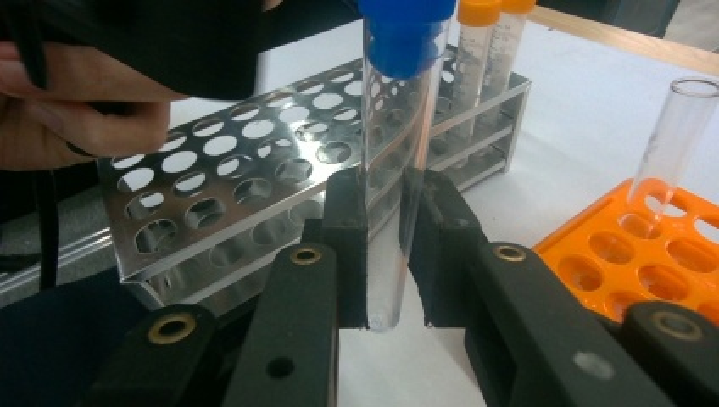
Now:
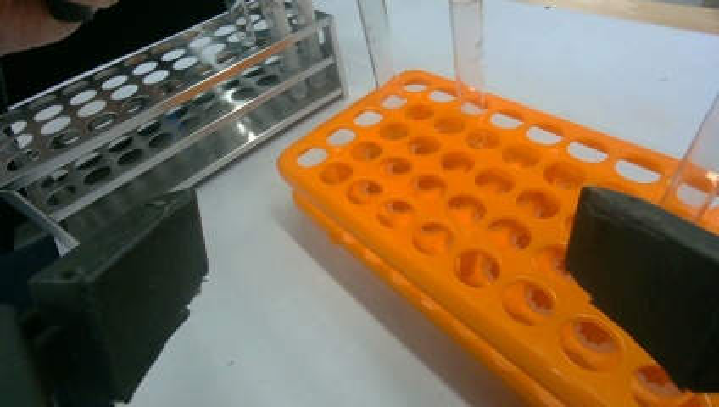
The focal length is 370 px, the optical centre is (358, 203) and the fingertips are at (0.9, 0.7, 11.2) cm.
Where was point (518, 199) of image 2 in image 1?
out of view
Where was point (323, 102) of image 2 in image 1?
[483, 176]
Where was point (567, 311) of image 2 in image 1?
out of view
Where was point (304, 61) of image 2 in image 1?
[477, 128]
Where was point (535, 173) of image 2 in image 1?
out of view
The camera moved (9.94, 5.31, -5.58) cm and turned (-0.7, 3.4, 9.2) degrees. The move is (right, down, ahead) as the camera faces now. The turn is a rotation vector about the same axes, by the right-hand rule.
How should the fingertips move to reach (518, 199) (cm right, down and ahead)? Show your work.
Match in image 1: out of view, so can't triangulate
Estimated depth ≈ 16.8 cm
Right of the camera = (x − centre x) × depth / focal length = (518 − 358) × 16.8 / 370 = 7.3 cm
Down from the camera = (y − centre y) × depth / focal length = (199 − 203) × 16.8 / 370 = -0.2 cm
Offset = (right, down, depth) − fingertips = (7.3, -0.2, 16.8) − (0.9, 0.7, 11.2) = (6.4, -0.9, 5.6) cm
Is that point where the fingertips would close? no
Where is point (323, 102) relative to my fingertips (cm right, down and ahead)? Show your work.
Match in image 1: (483, 176)
Lens distortion: small
With the camera's turn undone = (483, 176) rotated by (0.7, -3.4, -9.2) degrees = (453, 154)
Disparity in x = 453 − 323 = 130 px
Pixels from centre = 453 − 358 = 95 px
Depth = (focal length × move right − pixels from centre × move ahead) / disparity = (370 × 9.94 − 95 × (-5.58)) / 130 = (3677.8 − (-530.1)) / 130 = 4207.9 / 130 = 32.4 cm
Right of the camera = (x − centre x) × depth / focal length = (323 − 358) × 32.4 / 370 = -3.1 cm
Down from the camera = (y − centre y) × depth / focal length = (102 − 203) × 32.4 / 370 = -8.8 cm
Offset = (right, down, depth) − fingertips = (-3.1, -8.8, 32.4) − (0.9, 0.7, 11.2) = (-4.0, -9.5, 21.2) cm
Is that point where the fingertips would close? no
